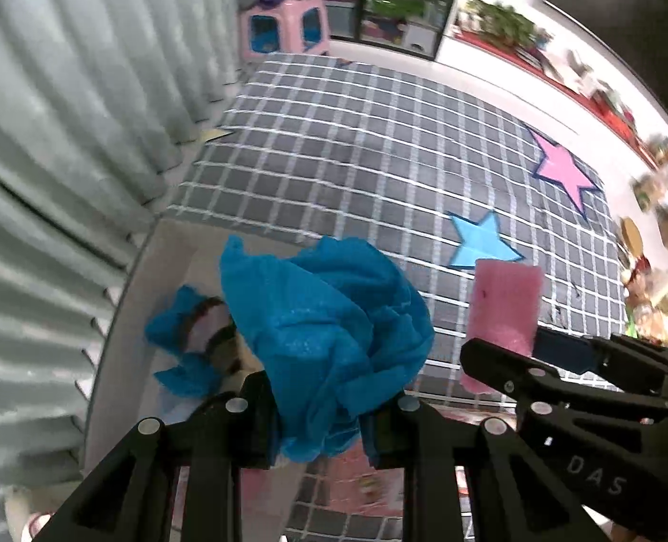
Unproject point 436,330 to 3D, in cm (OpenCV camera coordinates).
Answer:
(12.1, 7.0, 32.6)

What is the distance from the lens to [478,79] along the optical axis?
4.353 ft

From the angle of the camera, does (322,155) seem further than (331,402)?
Yes

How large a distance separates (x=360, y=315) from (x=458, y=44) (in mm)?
1747

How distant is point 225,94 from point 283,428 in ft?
4.89

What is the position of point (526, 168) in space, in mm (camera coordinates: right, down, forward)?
(349, -186, 423)

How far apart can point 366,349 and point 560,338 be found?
0.12m

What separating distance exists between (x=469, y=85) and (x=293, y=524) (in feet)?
6.26

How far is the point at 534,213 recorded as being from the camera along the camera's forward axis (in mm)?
392

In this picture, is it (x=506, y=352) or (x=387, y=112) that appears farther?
(x=387, y=112)

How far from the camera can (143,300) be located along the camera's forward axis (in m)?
0.25

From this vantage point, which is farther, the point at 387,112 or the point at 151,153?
the point at 151,153

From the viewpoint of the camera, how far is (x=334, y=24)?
47.52 inches

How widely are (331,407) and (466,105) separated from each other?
1.874 ft

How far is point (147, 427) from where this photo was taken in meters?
0.06

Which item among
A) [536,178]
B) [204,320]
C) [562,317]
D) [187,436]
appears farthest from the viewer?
[536,178]

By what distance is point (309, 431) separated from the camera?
0.07 metres

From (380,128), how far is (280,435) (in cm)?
44.5

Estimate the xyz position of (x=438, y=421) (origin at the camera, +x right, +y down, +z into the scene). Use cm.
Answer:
(3.0, 4.2, 7.1)

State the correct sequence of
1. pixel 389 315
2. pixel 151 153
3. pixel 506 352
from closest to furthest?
pixel 389 315, pixel 506 352, pixel 151 153

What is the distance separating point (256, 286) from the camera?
3.16 inches

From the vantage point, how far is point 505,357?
0.352 ft

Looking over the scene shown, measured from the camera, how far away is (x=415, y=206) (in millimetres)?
377
